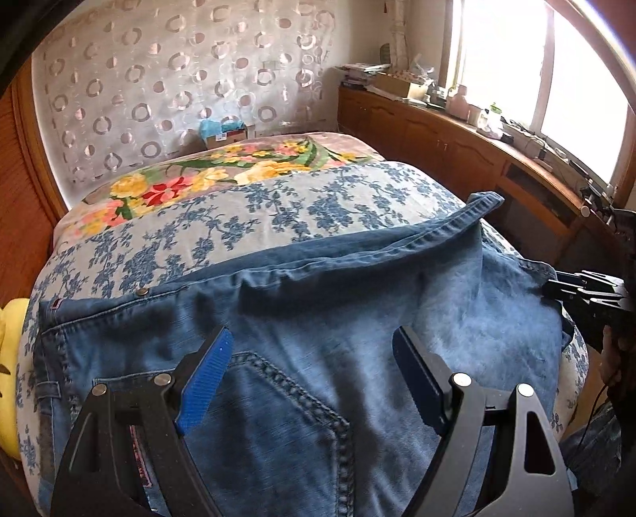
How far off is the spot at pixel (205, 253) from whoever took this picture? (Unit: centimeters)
23.2 cm
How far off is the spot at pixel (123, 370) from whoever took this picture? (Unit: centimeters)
11.5 cm
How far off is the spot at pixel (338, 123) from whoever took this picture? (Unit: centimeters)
189.7 cm
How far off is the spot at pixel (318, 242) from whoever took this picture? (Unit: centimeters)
22.2 cm
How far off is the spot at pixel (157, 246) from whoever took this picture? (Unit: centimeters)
23.5 cm
